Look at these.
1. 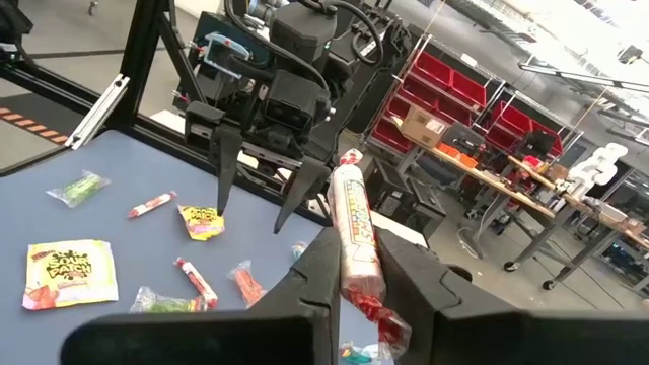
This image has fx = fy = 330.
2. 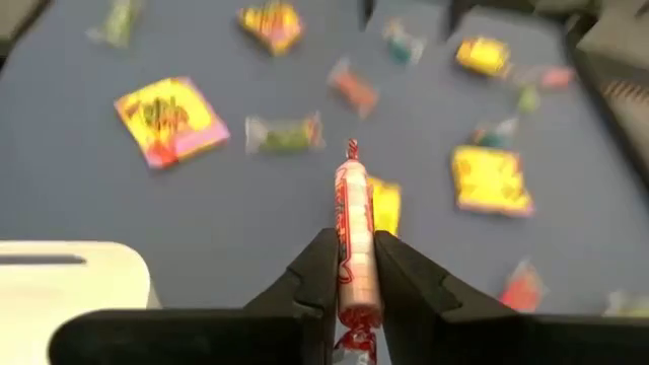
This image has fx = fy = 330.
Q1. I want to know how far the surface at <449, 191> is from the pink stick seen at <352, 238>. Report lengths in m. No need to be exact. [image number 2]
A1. 0.3 m

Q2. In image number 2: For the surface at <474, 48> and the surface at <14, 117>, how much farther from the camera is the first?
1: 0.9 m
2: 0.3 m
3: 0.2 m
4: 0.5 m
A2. 3

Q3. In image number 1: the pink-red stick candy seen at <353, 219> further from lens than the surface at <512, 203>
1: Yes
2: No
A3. 2

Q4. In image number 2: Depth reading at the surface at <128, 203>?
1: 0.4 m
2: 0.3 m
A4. 2

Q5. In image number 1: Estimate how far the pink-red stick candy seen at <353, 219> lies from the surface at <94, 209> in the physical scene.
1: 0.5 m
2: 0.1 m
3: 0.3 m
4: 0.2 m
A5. 1

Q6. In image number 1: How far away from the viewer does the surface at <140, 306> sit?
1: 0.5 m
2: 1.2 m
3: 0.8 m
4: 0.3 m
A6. 4

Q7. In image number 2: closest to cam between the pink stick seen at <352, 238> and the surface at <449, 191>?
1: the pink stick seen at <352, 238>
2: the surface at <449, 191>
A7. 1

